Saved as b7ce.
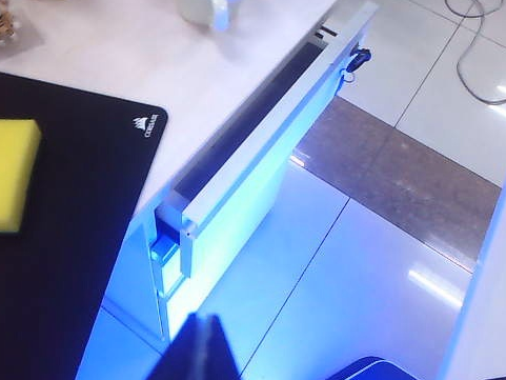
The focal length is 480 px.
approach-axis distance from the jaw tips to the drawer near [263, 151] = 0.372m
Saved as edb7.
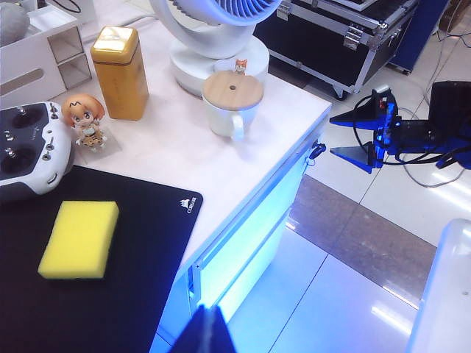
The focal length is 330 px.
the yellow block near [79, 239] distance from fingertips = 0.375m
